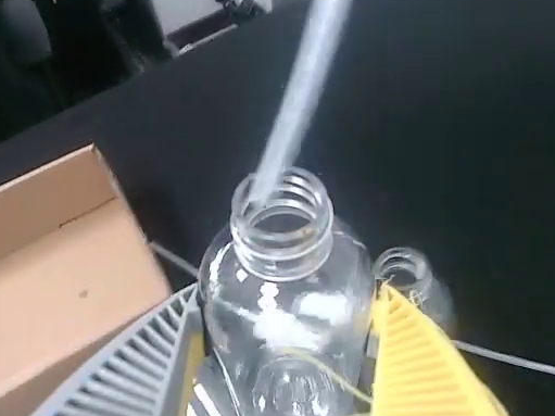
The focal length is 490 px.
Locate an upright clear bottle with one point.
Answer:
[285,329]

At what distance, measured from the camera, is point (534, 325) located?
27.6 centimetres

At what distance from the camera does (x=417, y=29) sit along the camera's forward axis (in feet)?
1.528

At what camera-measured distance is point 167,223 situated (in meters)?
0.372

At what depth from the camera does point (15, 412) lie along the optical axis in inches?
9.83

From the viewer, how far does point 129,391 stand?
9.0 cm

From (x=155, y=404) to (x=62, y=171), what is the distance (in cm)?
29.5

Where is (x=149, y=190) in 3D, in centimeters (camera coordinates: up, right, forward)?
(1.4, -10.4, 39.9)

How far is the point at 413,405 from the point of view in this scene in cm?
8.9

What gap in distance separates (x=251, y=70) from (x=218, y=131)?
0.086 meters

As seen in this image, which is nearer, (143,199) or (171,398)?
(171,398)

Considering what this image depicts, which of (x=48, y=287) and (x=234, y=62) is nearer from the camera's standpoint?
(x=48, y=287)

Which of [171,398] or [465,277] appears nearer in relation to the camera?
[171,398]

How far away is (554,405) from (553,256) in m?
0.089

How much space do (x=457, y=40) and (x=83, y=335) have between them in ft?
1.278

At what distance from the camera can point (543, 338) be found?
0.271m

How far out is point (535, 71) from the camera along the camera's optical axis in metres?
0.401

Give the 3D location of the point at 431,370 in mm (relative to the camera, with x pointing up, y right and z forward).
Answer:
(-31, 30, 96)
